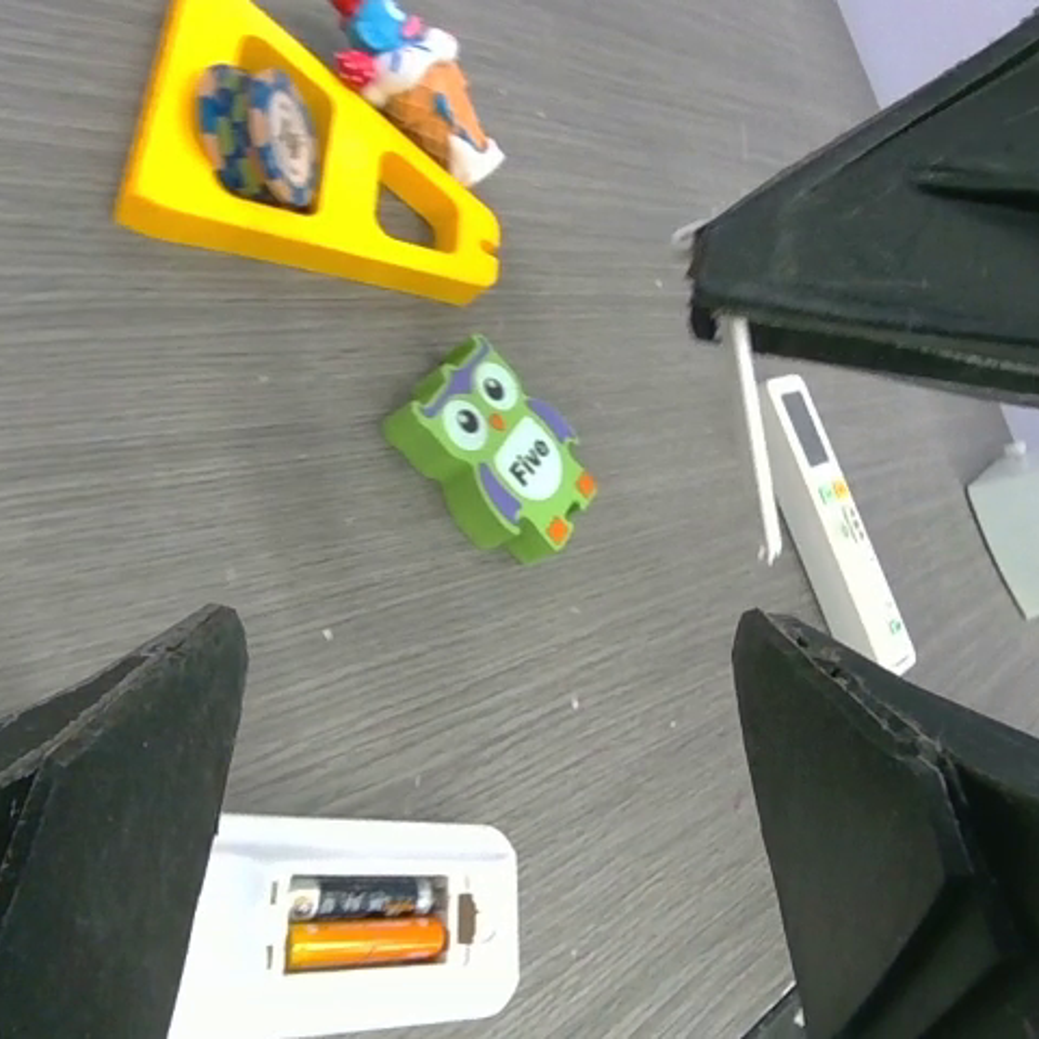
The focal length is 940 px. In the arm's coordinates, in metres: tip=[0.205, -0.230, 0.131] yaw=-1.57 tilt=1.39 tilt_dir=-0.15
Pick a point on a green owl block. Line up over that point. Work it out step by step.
Green owl block: pixel (488, 442)
Going straight down, the gripper lands at: (201, 762)
Error right in the picture ≈ 0.069 m
Error up in the picture ≈ 0.109 m
Picture right, in the arm's axes = (cos(yaw), sin(yaw)) = (cos(-1.57), sin(-1.57)) = (0.001, -1.000)
Picture up, in the arm's axes = (-sin(yaw), cos(yaw)) = (1.000, 0.001)
Move = error right × picture right + error up × picture up = 0.069 × (0.001, -1.000) + 0.109 × (1.000, 0.001) = (0.109, -0.069) m
Target = tip + move = (0.205, -0.230) + (0.109, -0.069) = (0.314, -0.299) m
Length of the move = √(0.109² + (-0.069)²) = 0.129 m
Already lined up (within 0.02 m)? 0.129 ≥ 0.02, so no
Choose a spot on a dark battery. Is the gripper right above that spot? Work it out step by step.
Dark battery: pixel (323, 897)
Going straight down, the gripper lands at: (201, 762)
Error right in the picture ≈ 0.027 m
Error up in the picture ≈ -0.031 m
Picture right, in the arm's axes = (cos(yaw), sin(yaw)) = (cos(-1.57), sin(-1.57)) = (0.001, -1.000)
Picture up, in the arm's axes = (-sin(yaw), cos(yaw)) = (1.000, 0.001)
Move = error right × picture right + error up × picture up = 0.027 × (0.001, -1.000) + (-0.031) × (1.000, 0.001) = (-0.031, -0.027) m
Target = tip + move = (0.205, -0.230) + (-0.031, -0.027) = (0.174, -0.257) m
Length of the move = √((-0.031)² + (-0.027)²) = 0.041 m
Lined up (within 0.02 m)? 0.041 ≥ 0.02, so no
